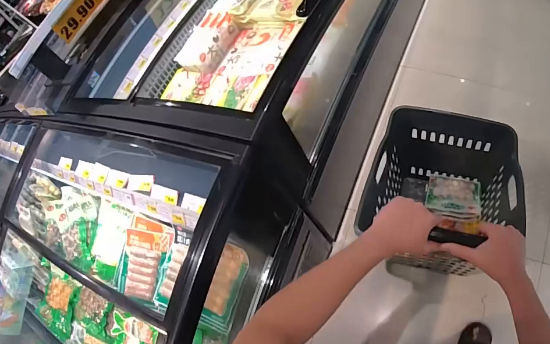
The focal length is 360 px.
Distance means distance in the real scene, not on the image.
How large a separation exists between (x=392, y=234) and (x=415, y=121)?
65.0 centimetres

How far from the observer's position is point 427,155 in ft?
3.738

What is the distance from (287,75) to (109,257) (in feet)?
2.521

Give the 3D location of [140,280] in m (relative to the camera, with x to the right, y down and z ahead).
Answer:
(-0.406, 0.286, 0.960)

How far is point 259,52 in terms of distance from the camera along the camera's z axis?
4.034ft

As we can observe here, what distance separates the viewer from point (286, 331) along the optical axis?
1.181 feet

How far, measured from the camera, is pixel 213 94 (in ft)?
3.822

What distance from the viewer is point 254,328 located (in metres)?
0.370

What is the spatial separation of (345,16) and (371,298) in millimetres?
1016

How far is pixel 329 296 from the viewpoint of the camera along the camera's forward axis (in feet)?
1.370

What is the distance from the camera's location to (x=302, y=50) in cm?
79.8

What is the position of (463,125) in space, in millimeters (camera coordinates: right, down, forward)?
(539, -158, 948)

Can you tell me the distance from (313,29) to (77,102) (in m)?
0.701

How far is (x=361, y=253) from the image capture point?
464 mm

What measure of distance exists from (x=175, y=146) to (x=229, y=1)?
771 mm

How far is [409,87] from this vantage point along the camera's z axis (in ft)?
4.886

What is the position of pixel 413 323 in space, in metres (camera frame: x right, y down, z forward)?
(0.511, 0.568, 1.186)

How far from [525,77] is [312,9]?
1.226 meters
